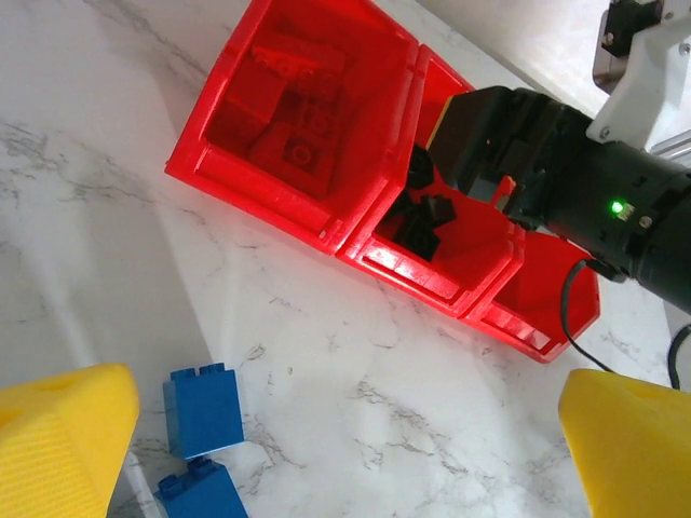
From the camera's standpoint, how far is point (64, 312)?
8.67 inches

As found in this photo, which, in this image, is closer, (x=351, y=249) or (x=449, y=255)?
(x=351, y=249)

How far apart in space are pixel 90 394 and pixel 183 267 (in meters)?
0.188

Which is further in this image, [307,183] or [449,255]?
[449,255]

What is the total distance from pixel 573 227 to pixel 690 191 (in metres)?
0.048

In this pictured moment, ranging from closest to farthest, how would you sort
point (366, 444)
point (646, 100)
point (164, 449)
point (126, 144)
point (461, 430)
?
point (646, 100)
point (164, 449)
point (126, 144)
point (366, 444)
point (461, 430)

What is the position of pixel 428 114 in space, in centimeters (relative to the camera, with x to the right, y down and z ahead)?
(7.5, -12.8, 37.8)

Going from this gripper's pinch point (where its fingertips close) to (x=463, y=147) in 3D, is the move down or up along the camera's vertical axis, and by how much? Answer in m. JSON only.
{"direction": "up", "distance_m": 0.092}

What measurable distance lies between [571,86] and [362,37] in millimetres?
453

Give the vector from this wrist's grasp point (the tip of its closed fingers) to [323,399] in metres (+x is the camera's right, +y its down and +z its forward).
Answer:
(-0.015, 0.068, 0.193)

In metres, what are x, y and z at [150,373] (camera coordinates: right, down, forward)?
(-0.108, 0.065, 0.235)

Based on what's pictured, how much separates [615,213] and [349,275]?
18.6cm

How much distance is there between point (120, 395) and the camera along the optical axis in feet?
0.296

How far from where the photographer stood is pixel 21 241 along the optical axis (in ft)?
0.715

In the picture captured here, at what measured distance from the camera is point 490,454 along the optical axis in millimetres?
358

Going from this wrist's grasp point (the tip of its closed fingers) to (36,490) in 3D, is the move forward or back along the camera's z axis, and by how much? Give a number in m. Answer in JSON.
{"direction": "back", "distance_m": 0.027}

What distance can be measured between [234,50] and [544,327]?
0.344 metres

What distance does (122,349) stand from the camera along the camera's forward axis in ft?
0.755

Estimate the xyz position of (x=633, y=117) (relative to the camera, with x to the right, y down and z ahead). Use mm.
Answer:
(144, -70, 208)

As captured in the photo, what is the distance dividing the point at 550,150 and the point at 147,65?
0.259 meters

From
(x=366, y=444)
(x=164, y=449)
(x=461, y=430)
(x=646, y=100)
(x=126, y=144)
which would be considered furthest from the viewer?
(x=461, y=430)

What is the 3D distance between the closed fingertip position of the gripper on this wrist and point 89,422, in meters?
0.052

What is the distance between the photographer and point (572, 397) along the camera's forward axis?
9.1cm

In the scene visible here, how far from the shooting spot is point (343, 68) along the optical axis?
0.304 metres

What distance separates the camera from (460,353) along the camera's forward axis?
37.2cm

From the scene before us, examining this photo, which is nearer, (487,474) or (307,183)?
(307,183)

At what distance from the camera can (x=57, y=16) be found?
260 mm
